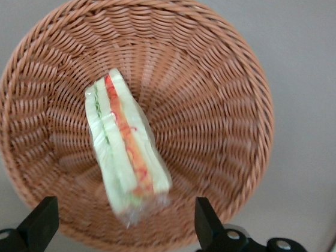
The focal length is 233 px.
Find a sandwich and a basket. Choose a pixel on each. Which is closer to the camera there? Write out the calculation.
Sandwich: at (125, 148), depth ≈ 19.6 cm
Basket: at (210, 69), depth ≈ 26.1 cm
Depths: 19.6 < 26.1
Answer: sandwich
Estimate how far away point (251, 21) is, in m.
0.263
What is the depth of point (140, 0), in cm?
21.4
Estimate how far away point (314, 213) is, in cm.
32.4
